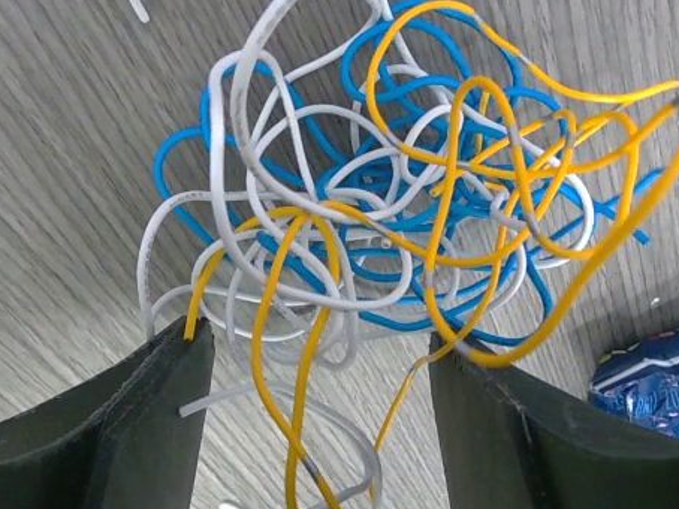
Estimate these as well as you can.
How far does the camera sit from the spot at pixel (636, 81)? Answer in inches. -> Around 6.2 in.
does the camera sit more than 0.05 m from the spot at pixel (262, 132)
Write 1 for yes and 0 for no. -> 1
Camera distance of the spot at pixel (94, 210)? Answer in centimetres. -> That's 13.6 cm.
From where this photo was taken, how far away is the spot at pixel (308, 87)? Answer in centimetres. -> It's 13.5 cm away.
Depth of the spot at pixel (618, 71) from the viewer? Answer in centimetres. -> About 15.4 cm.
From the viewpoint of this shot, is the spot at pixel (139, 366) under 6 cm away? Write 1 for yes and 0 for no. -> 0
